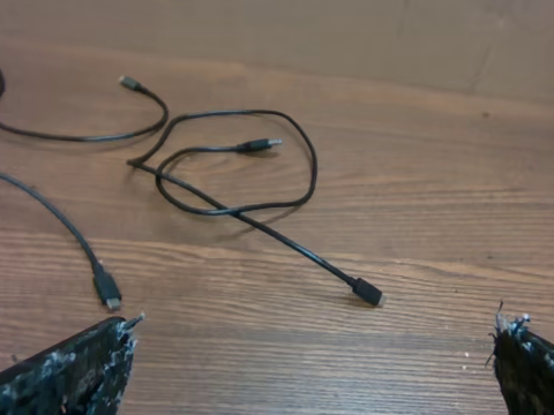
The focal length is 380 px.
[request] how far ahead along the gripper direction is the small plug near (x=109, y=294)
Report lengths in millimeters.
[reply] It's 128 millimeters.
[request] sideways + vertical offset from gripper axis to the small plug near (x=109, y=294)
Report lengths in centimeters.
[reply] It's 14.1 centimeters left and 9.0 centimeters down.
